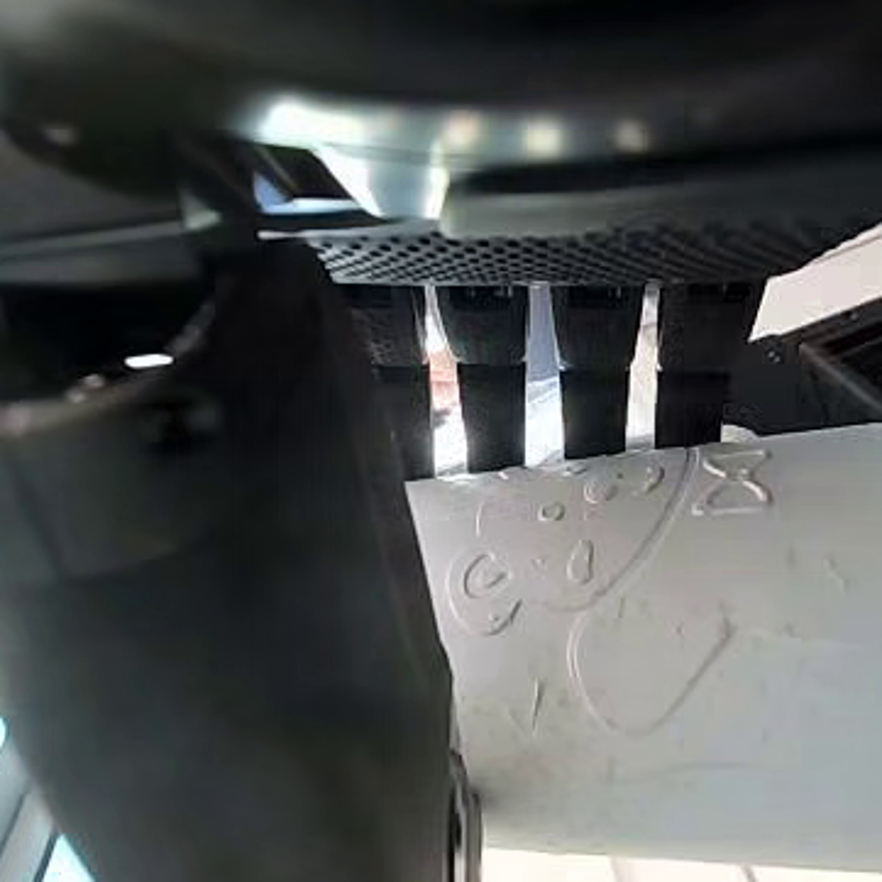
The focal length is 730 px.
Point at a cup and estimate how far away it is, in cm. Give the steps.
Pixel: (721, 656)
Edges: (688, 450), (729, 861)
Size in the image = √((729 - 688)² + (861 - 450)²) = 413 px
Real size ≈ 6.0 cm
Depth = focal length × real size / size in the image = 730 × 6.0 / 413 = 10.6 cm
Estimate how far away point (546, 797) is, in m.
0.103
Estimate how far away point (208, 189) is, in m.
0.048
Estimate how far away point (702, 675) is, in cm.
10.0
